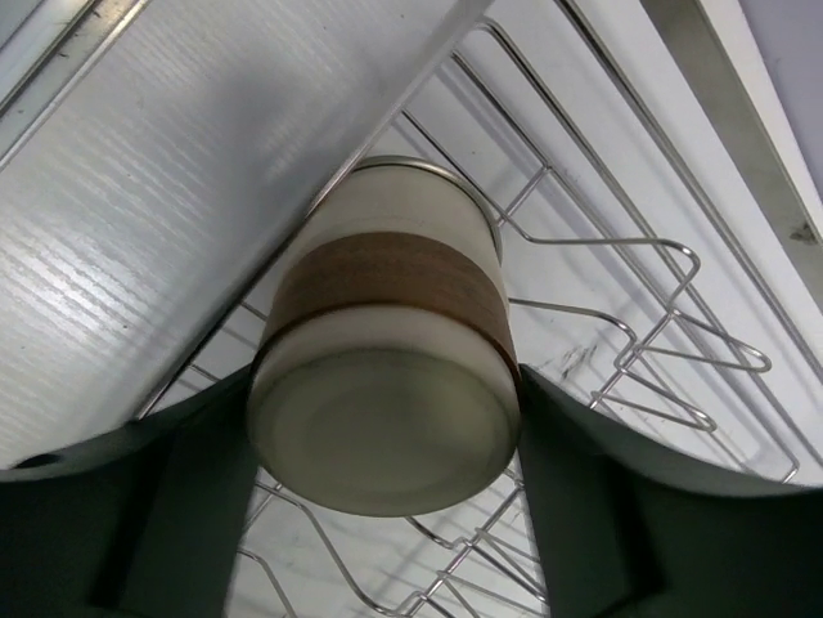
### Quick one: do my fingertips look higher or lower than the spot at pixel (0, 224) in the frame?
The fingertips are lower in the frame.

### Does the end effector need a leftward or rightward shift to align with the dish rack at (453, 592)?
Should be right.

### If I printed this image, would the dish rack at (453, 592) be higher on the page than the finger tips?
No.

